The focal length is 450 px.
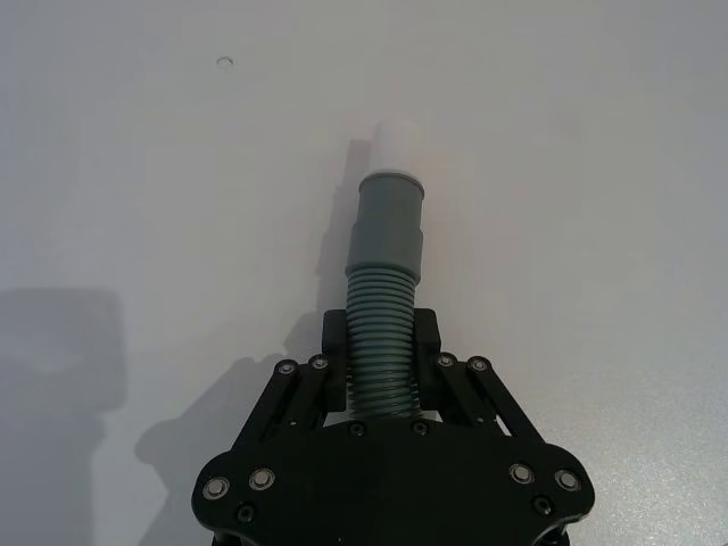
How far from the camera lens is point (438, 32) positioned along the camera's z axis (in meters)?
0.216

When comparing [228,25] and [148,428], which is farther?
[228,25]

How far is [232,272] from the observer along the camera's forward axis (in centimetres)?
17.9

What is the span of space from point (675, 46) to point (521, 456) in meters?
0.225

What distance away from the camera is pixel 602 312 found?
178 millimetres

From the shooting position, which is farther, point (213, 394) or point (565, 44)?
point (565, 44)

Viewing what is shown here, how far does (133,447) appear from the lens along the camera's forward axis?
0.160 m

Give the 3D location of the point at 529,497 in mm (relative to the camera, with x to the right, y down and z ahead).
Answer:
(38, 51, 101)

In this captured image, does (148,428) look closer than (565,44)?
Yes

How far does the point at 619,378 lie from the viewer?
0.559 feet

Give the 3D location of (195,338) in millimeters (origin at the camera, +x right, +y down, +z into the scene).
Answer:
(-65, 25, 172)

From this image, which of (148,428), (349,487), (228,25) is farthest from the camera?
(228,25)

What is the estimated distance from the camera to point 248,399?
171 millimetres

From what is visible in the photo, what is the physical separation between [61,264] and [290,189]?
3.70 inches

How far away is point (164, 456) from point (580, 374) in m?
0.158

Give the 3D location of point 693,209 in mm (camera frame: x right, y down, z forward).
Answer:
(147, -29, 197)

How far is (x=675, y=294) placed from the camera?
0.606ft

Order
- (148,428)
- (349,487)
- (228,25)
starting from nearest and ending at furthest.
(349,487)
(148,428)
(228,25)

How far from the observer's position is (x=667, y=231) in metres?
0.193

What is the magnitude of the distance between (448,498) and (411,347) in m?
0.066

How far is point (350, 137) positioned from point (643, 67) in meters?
0.148

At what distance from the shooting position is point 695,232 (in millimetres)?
193

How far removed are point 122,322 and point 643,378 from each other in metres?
0.201
